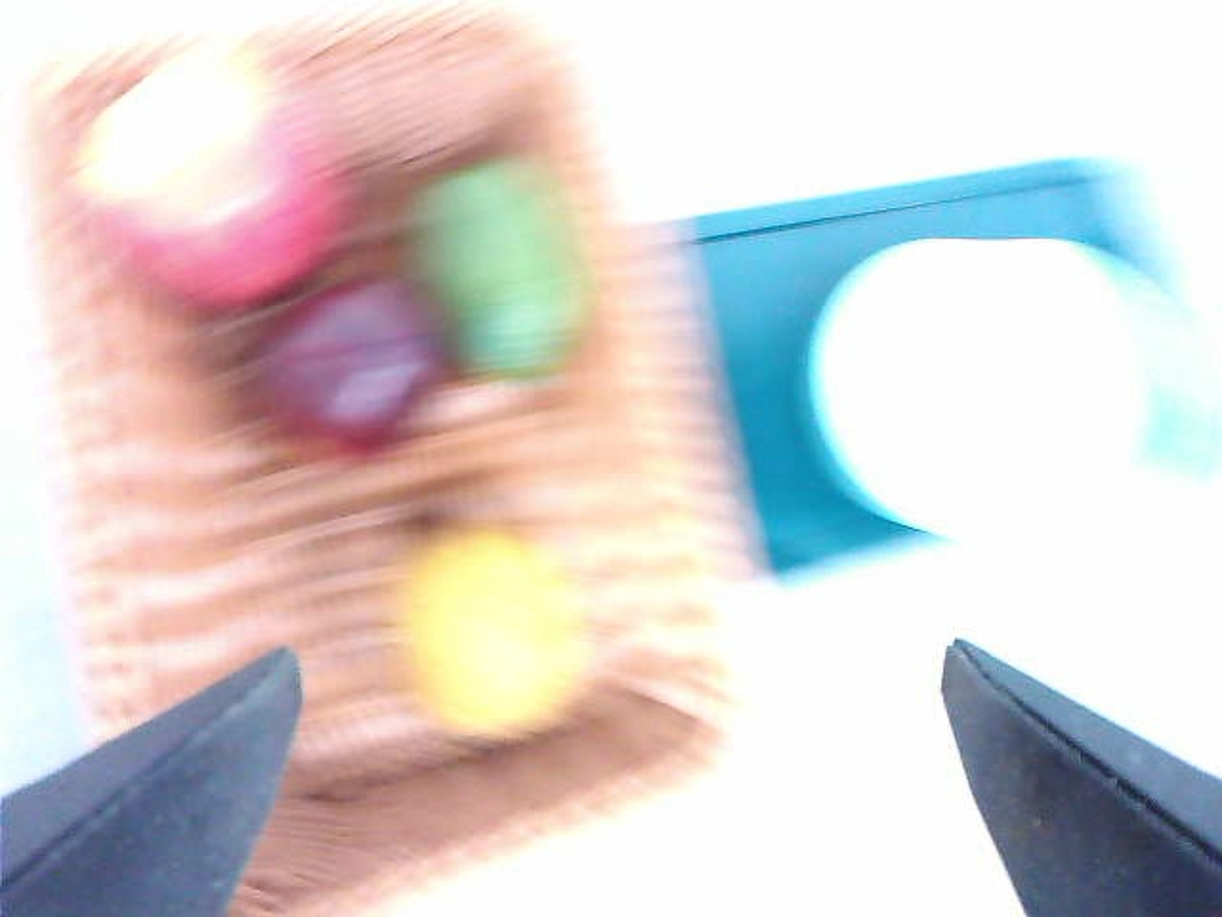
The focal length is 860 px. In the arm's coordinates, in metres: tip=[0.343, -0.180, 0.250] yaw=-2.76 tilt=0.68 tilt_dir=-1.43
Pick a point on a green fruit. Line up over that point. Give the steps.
Green fruit: at (499, 256)
Going straight down, the gripper lands at: (533, 703)
Error right in the picture ≈ -0.017 m
Error up in the picture ≈ 0.152 m
Picture right, in the arm's axes = (cos(yaw), sin(yaw)) = (cos(-2.76), sin(-2.76)) = (-0.928, -0.372)
Picture up, in the arm's axes = (-sin(yaw), cos(yaw)) = (0.372, -0.928)
Move = error right × picture right + error up × picture up = -0.017 × (-0.928, -0.372) + 0.152 × (0.372, -0.928) = (0.072, -0.135) m
Target = tip + move = (0.343, -0.180) + (0.072, -0.135) = (0.415, -0.315) m
Length of the move = √(0.072² + (-0.135)²) = 0.153 m
Lined up before moving (within 0.02 m)? 0.153 ≥ 0.02, so no
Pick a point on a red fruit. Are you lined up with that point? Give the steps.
Red fruit: at (354, 352)
Going straight down, the gripper lands at: (533, 703)
Error right in the picture ≈ -0.063 m
Error up in the picture ≈ 0.111 m
Picture right, in the arm's axes = (cos(yaw), sin(yaw)) = (cos(-2.76), sin(-2.76)) = (-0.928, -0.372)
Picture up, in the arm's axes = (-sin(yaw), cos(yaw)) = (0.372, -0.928)
Move = error right × picture right + error up × picture up = -0.063 × (-0.928, -0.372) + 0.111 × (0.372, -0.928) = (0.100, -0.080) m
Target = tip + move = (0.343, -0.180) + (0.100, -0.080) = (0.443, -0.260) m
Length of the move = √(0.100² + (-0.080)²) = 0.128 m
Lined up (within 0.02 m)? 0.128 ≥ 0.02, so no
